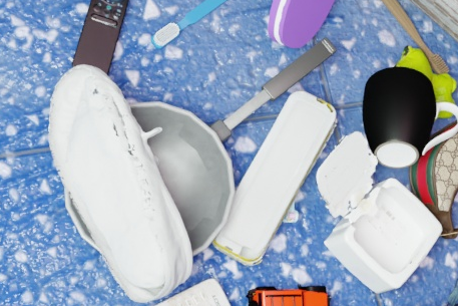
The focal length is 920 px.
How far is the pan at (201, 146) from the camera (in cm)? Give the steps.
Opposite edges: (142, 130), (335, 47)
True size across the view: about 22.9 cm
Size in pixels = sqrt((335 - 142)^2 + (130 - 47)^2) = 210 px
Depth = focal length * true size / size in pixels = 920 * 22.9 / 210 = 100.3 cm
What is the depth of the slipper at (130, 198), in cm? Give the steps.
Opposite edges: (79, 65), (152, 301)
True size across the view: about 24.5 cm
Size in pixels = sqrt((152 - 79)^2 + (301 - 65)^2) = 247 px
Depth = focal length * true size / size in pixels = 920 * 24.5 / 247 = 91.3 cm
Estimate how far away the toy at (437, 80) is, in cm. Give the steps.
Opposite edges: (401, 54), (453, 100)
True size across the view: about 8.6 cm
Size in pixels = sqrt((453 - 401)^2 + (100 - 54)^2) = 69 px
Depth = focal length * true size / size in pixels = 920 * 8.6 / 69 = 114.7 cm
